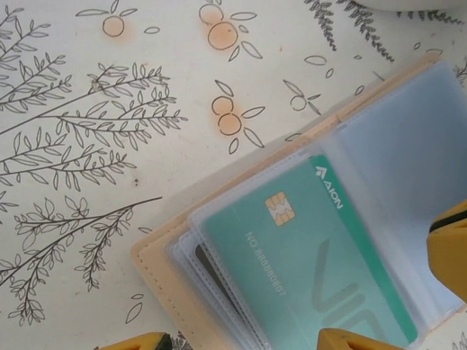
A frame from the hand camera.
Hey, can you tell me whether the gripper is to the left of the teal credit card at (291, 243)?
yes
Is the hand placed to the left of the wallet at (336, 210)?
yes
